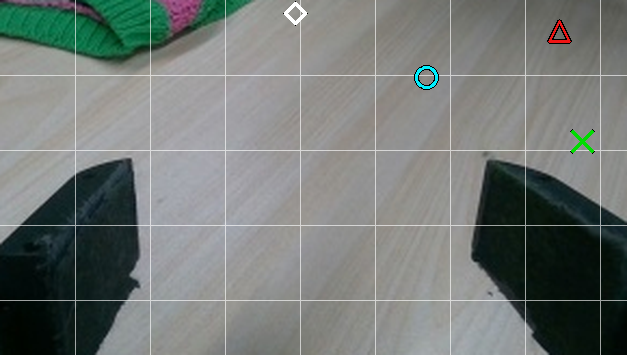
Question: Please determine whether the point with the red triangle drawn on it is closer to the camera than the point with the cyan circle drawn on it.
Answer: Nope

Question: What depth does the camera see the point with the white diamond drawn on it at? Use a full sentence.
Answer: The point with the white diamond drawn on it lies at roughly 254 mm from the camera.

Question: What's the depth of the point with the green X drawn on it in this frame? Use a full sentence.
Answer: In camera coordinates, the point with the green X drawn on it has a depth of 249 mm.

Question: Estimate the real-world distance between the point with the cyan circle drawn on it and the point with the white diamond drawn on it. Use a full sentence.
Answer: The point with the cyan circle drawn on it and the point with the white diamond drawn on it sit about 78 mm from each other.

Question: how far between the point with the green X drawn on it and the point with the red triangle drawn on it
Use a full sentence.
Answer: A straight line from the point with the green X drawn on it to the point with the red triangle drawn on it would be 100 mm long.

